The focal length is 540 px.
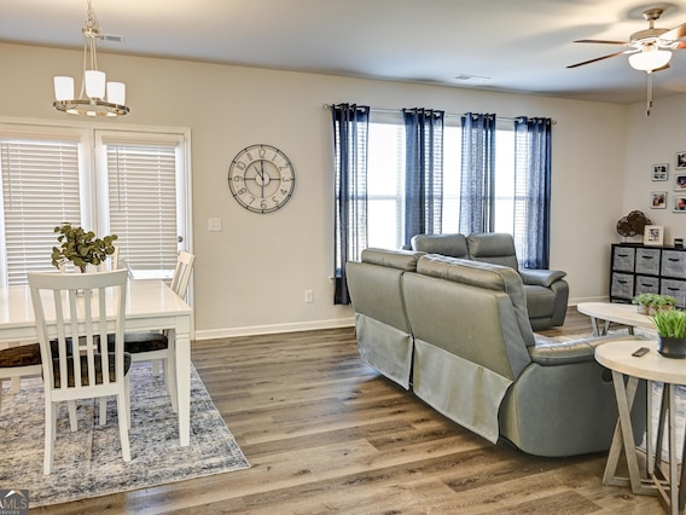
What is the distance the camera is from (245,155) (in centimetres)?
541

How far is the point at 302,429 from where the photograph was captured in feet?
10.6

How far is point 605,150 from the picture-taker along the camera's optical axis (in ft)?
24.1

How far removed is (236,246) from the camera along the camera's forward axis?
5451 mm

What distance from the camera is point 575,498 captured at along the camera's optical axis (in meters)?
2.45

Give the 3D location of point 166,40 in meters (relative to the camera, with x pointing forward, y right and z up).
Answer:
(4.48, -1.47, 1.80)

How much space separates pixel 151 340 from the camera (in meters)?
3.28

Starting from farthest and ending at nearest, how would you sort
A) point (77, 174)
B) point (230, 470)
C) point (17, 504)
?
point (77, 174) > point (230, 470) > point (17, 504)

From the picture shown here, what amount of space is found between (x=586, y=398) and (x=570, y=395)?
0.10 meters

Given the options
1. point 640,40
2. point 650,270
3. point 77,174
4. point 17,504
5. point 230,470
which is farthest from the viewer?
point 650,270

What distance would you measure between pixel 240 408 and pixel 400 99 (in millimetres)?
3957

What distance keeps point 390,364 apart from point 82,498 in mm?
2128

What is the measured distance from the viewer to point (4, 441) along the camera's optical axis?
9.77 feet

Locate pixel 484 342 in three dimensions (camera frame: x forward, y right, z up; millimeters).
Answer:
(2768, 724, -435)

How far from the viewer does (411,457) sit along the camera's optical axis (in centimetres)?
286

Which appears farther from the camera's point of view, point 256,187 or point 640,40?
point 256,187

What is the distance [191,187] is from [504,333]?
3573mm

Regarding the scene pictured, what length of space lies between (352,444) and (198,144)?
339 centimetres

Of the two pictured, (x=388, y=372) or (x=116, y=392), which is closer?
(x=116, y=392)

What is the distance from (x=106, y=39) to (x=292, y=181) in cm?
211

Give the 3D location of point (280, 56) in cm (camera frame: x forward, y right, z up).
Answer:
(499, -57, 186)

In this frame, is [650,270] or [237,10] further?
[650,270]

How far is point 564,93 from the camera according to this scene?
22.1ft
